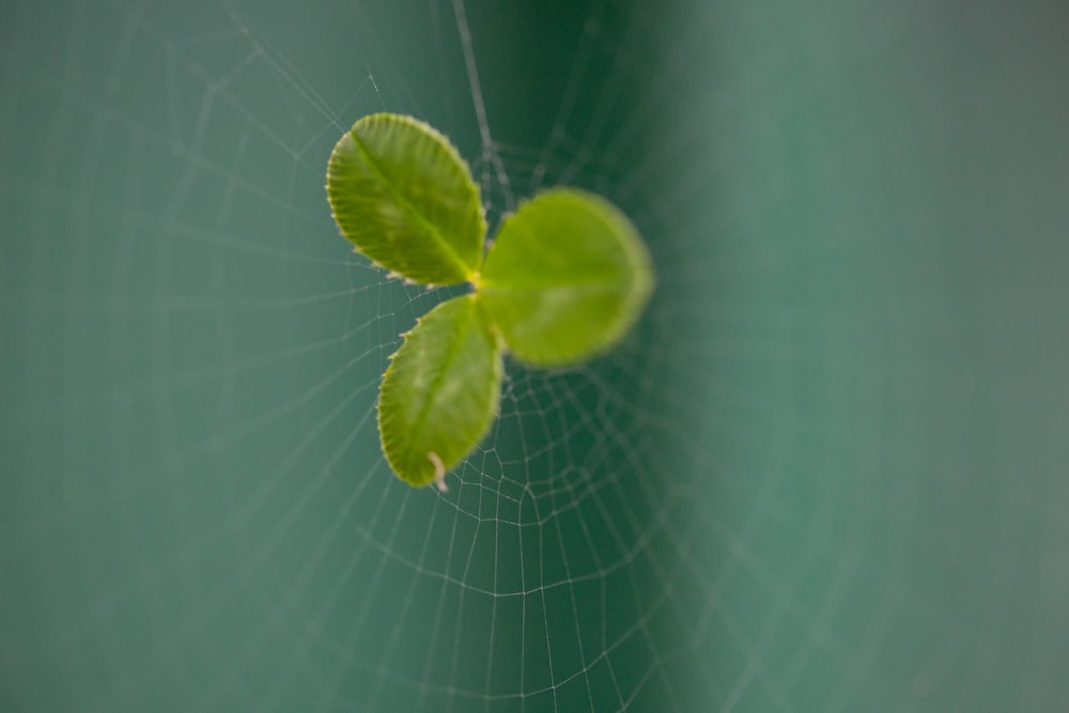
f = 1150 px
Judging by the image, how wide do you think the green leaf at column 440, row 390 is?
Answer:
about 0.9 cm
What's the distance from my viewpoint to the green leaf at column 440, row 390?
Answer:
about 8.7 cm
What's the biggest dimension of the green leaf at column 440, row 390?
Answer:
about 1.5 cm
